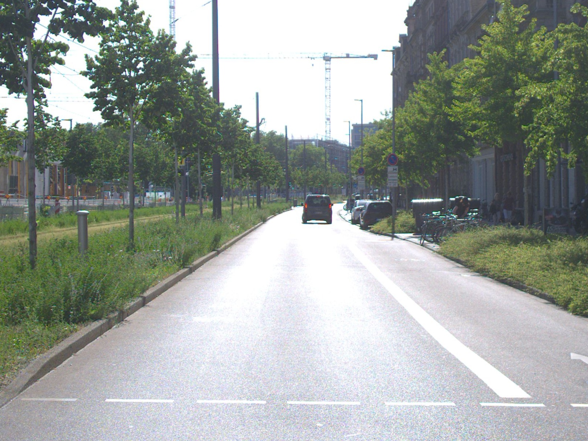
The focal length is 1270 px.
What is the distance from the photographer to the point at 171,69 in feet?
85.4

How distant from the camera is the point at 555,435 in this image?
8.42 metres

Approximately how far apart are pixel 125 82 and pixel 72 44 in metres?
9.12

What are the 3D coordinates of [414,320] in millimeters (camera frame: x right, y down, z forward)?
(1594, 1304, 16751)

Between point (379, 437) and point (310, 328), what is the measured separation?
7036mm

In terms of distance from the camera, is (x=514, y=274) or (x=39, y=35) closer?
(x=39, y=35)

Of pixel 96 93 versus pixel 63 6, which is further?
pixel 96 93

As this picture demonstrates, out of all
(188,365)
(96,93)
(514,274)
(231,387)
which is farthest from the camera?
(96,93)

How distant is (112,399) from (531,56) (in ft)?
93.3

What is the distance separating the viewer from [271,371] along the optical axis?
37.6 feet

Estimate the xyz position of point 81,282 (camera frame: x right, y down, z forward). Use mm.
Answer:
(-2416, 705, 14487)

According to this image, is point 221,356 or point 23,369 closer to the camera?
point 23,369

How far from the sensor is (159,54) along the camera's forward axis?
85.7 ft

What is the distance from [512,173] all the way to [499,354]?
58.0 m

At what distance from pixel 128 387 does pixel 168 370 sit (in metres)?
1.17

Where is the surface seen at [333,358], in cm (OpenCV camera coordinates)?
(39, 134, 1238)

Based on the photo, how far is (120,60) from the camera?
25.9m

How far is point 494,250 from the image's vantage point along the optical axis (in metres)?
30.4

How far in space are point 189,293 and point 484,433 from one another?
489 inches

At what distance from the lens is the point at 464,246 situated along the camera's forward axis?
34.1 m

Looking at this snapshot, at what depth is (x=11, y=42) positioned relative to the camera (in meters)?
16.3

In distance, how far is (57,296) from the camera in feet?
45.9

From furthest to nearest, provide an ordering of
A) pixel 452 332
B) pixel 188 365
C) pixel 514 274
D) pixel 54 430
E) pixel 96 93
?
pixel 96 93 > pixel 514 274 > pixel 452 332 > pixel 188 365 > pixel 54 430
